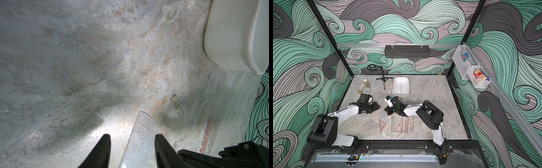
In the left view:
### The point at (78, 50) is how far from the camera? Tell me briefly.
Close to 3.5 inches.

### How far into the scene is the point at (148, 41), counting from the camera? Tell me briefly.
Estimated at 4.9 inches.

### depth of the point at (103, 131)
Tell me briefly.
Depth: 4.5 inches.

### How much distance separates the camera from the point at (232, 38)? Tell me briefly.
Somewhere near 5.6 inches.

### Distance of the point at (121, 74) from the lens? Tell me briefly.
Depth: 4.5 inches.

### farther from camera: the point at (78, 142) than the point at (237, 5)?
Nope

